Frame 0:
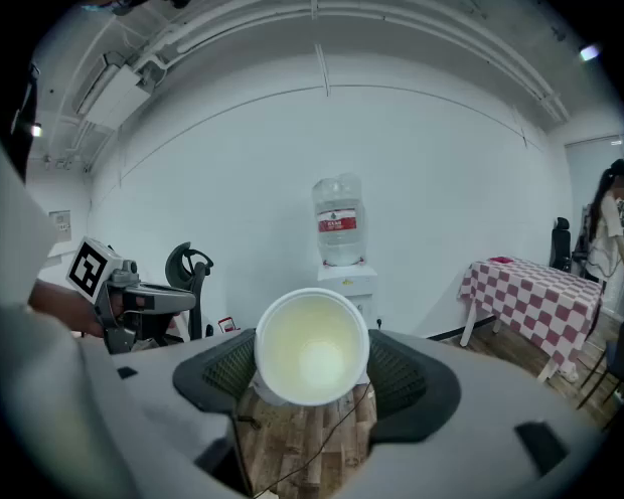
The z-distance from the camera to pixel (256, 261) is 101.8 centimeters.
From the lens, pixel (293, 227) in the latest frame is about 96.4 centimeters away.
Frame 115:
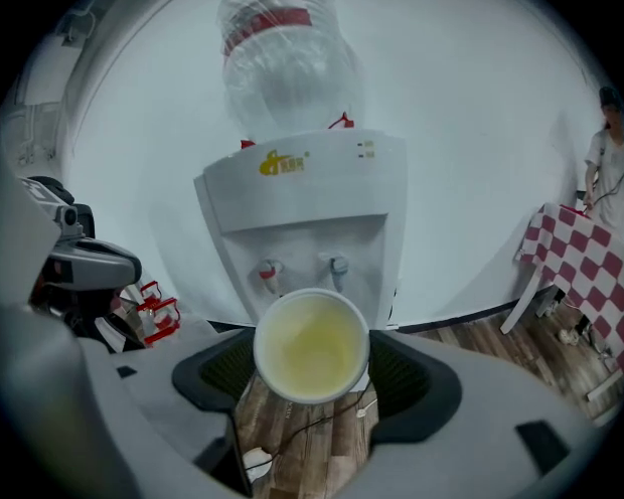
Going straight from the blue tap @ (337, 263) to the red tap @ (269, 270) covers 9.9 centimeters.
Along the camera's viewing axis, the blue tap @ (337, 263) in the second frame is 20.3 centimeters out.
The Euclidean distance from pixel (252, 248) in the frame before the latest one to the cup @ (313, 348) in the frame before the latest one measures 100.3 centimeters.
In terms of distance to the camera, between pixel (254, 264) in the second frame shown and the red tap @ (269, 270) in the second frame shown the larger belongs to pixel (254, 264) in the second frame shown.
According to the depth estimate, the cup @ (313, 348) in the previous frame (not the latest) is 9.6 centimeters from the camera.
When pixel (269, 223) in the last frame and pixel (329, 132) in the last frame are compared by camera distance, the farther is pixel (269, 223) in the last frame.
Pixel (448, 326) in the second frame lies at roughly 61.4 centimeters from the camera.
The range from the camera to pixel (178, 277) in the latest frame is 70.7 centimeters.
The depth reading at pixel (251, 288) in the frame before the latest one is 105.2 centimeters.
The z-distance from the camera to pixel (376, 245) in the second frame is 20.0 centimeters.
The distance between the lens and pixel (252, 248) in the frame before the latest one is 100.8 centimeters.
